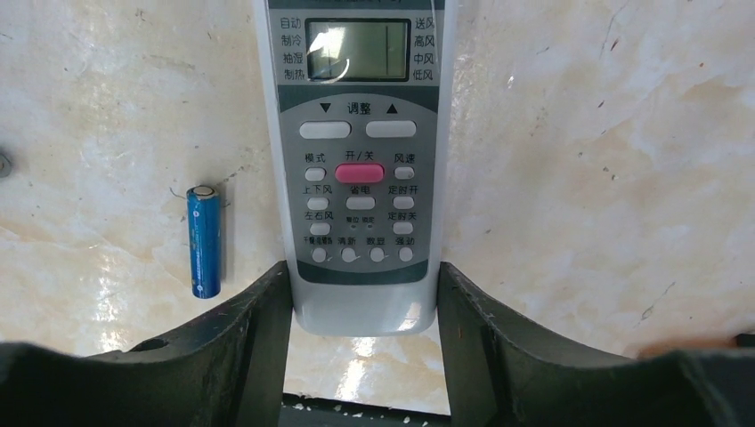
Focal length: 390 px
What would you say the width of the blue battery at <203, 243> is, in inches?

0.4in

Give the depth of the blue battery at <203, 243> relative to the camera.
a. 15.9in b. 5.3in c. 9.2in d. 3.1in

b

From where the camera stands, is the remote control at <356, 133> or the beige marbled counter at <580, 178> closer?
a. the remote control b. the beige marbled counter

a

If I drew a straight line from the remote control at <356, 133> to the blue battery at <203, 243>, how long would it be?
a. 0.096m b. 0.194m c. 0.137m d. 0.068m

d

